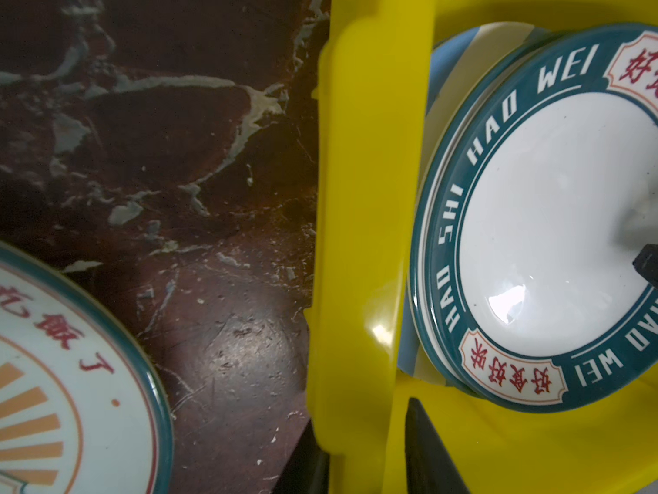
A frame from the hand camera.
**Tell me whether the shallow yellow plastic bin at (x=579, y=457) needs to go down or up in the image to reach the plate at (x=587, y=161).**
up

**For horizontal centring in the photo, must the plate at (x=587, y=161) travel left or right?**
left

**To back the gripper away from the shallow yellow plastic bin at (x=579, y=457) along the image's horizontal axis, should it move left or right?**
left

